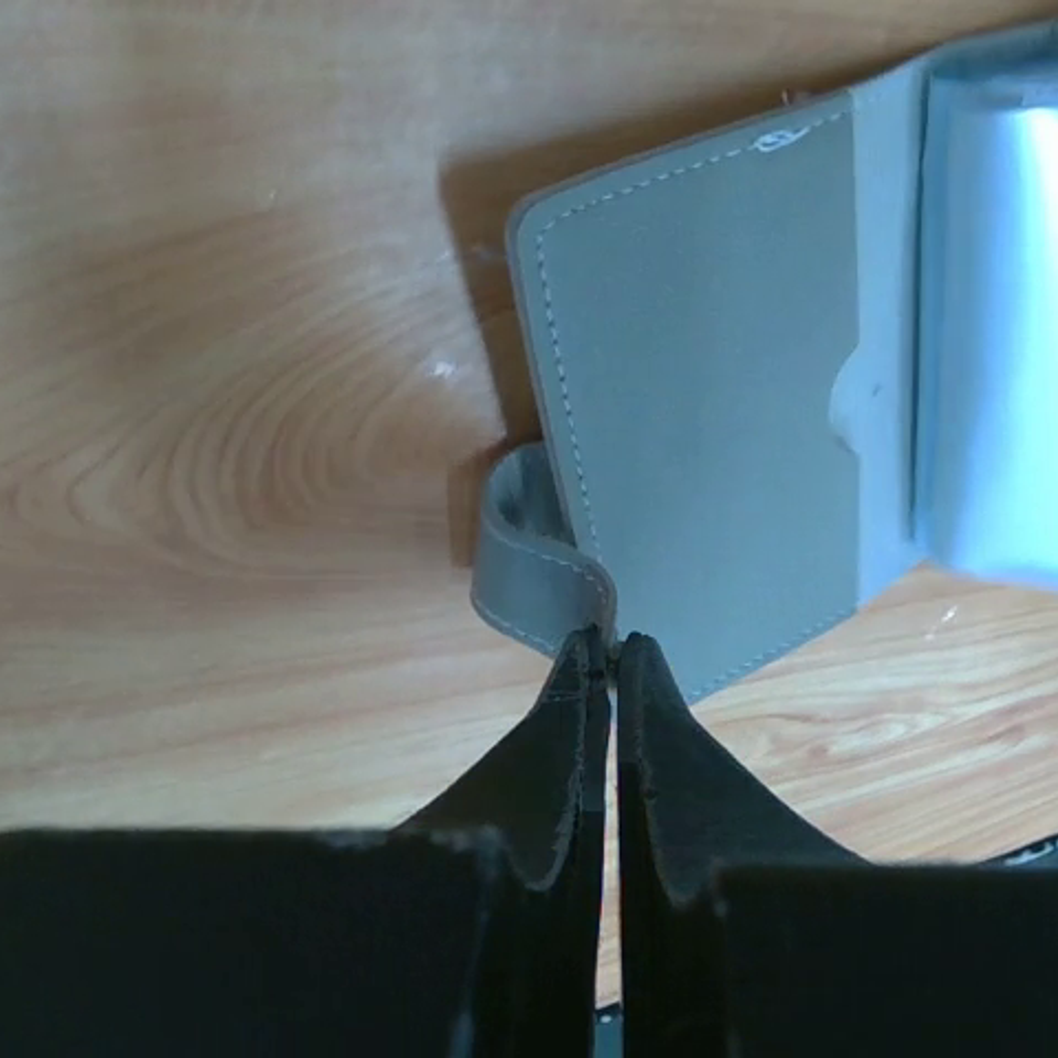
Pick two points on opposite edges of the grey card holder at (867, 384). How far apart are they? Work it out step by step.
True size ~ 9.4 cm
Edge pixels: (889, 73), (980, 576)
Size in pixels = sqrt((980 - 889)**2 + (576 - 73)**2) = 511 px
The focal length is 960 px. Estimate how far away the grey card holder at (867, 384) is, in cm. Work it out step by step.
Distance = focal length * true size / size in pixels = 960 * 9.4 / 511 = 17.7 cm
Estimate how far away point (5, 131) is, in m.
0.11
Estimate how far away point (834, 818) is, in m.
0.26
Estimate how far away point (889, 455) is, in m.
0.18
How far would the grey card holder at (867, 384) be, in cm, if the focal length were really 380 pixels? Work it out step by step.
Distance = focal length * true size / size in pixels = 380 * 9.4 / 511 = 7.0 cm
